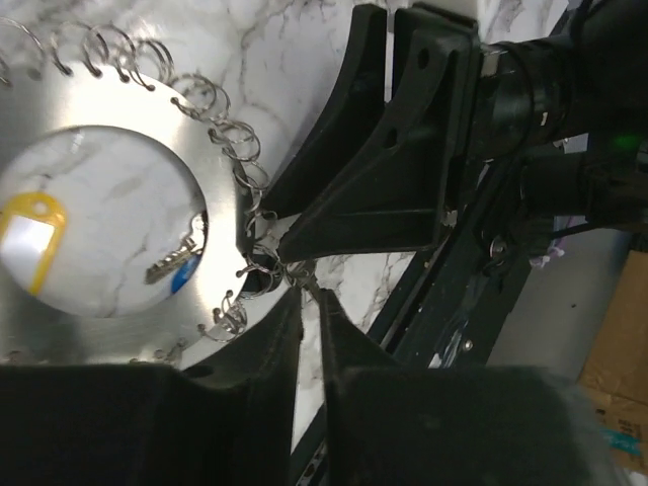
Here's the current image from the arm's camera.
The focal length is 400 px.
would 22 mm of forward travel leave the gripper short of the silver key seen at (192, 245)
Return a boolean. True
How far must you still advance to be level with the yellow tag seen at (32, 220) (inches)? 1.3 in
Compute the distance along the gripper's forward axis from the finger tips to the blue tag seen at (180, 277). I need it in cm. 3.8 cm
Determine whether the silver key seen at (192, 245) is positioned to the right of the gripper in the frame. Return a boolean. False
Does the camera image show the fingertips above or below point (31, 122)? Below
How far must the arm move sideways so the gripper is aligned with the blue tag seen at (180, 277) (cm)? 6.9 cm left
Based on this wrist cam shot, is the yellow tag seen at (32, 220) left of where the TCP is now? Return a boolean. True
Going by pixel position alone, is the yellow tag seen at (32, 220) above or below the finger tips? Above
